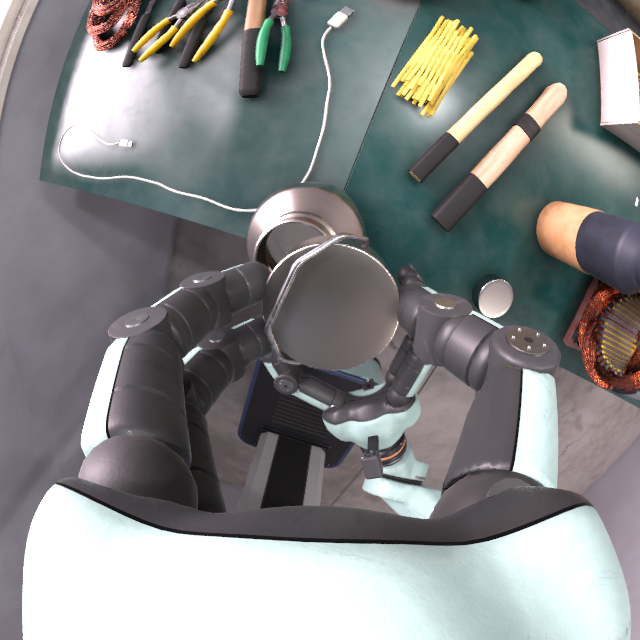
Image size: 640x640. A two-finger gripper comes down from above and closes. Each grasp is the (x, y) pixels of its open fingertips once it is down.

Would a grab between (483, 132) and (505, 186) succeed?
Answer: Yes

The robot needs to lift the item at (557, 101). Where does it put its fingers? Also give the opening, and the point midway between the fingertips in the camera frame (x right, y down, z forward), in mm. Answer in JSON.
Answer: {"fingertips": [[494, 131], [519, 161]], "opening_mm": 47, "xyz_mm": [218, -202, 263]}

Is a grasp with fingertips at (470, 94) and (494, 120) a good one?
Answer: Yes

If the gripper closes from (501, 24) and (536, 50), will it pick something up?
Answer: No

